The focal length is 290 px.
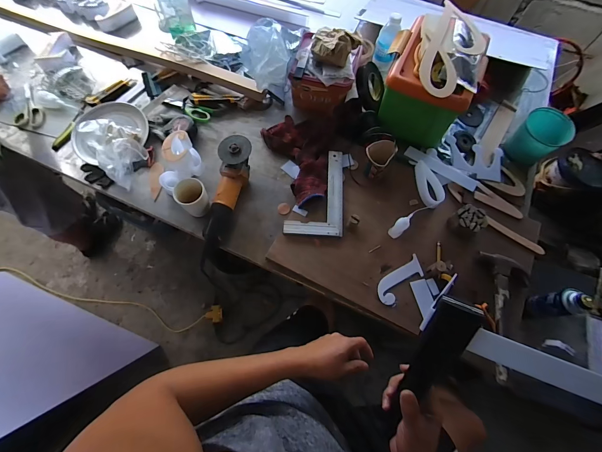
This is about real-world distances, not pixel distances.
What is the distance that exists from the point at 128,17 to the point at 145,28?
57 millimetres

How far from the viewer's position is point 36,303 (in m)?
1.213

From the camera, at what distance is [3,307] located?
112.8 centimetres

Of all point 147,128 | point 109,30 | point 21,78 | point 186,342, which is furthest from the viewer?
point 186,342

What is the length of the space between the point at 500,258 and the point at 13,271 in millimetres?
2004

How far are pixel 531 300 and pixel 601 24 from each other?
1.494 meters

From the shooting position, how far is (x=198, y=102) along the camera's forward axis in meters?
0.872

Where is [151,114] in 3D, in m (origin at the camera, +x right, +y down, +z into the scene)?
(-0.456, -0.338, 0.875)

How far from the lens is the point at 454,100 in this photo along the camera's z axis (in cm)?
64.0

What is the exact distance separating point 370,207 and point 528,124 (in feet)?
1.585

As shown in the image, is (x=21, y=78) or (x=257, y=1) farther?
(x=257, y=1)

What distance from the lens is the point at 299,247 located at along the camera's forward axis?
0.712 metres

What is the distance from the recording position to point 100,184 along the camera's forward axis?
783 mm

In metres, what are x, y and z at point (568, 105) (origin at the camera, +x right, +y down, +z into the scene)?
(1.310, -0.590, 1.408)

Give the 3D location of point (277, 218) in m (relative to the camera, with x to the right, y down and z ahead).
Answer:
(-0.062, -0.019, 0.758)

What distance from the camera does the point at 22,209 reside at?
3.133 feet

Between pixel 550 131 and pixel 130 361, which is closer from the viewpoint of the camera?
pixel 550 131

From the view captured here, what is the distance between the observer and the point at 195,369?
1.267 feet

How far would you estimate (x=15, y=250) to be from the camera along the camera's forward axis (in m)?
1.422

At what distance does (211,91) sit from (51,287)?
1.264m

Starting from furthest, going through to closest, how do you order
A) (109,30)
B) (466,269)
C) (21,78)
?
(109,30) → (21,78) → (466,269)

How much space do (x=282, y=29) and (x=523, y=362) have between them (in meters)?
0.819

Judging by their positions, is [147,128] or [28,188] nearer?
[147,128]
